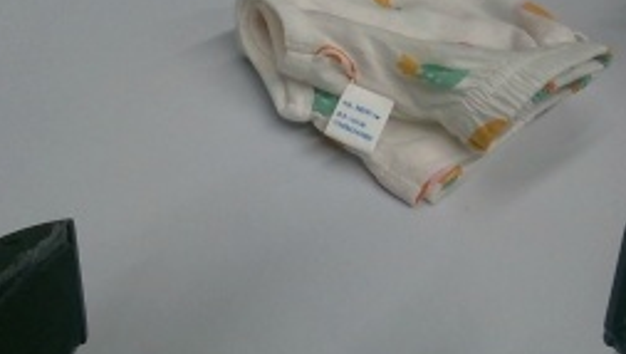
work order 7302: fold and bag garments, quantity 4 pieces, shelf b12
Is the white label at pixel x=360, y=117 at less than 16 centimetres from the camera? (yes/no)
no
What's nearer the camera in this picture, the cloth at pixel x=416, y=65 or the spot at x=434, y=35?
The cloth at pixel x=416, y=65, it seems.
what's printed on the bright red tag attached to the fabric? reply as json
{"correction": "the tag is white, not red", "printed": "small blue text, too blurry to read"}
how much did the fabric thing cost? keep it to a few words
can't tell from the photo
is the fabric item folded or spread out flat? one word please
folded
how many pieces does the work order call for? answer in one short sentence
the work order calls for 4 pieces.
